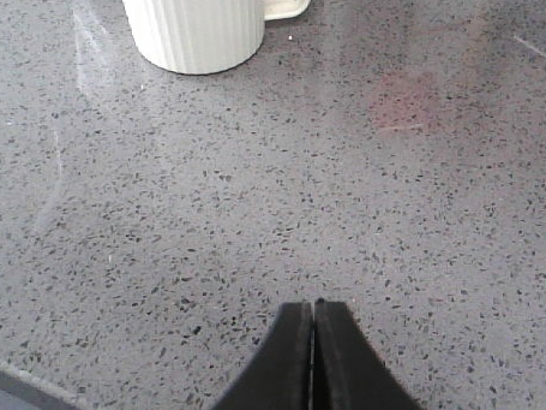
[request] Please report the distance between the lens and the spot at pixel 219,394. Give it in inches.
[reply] 8.6 in
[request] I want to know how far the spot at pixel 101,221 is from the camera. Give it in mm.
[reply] 272 mm
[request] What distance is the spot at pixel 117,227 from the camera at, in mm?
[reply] 270 mm
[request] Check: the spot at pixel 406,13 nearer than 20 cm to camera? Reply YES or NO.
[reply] NO
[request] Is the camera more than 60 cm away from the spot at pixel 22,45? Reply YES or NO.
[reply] NO
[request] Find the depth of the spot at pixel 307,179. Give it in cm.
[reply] 28.6 cm
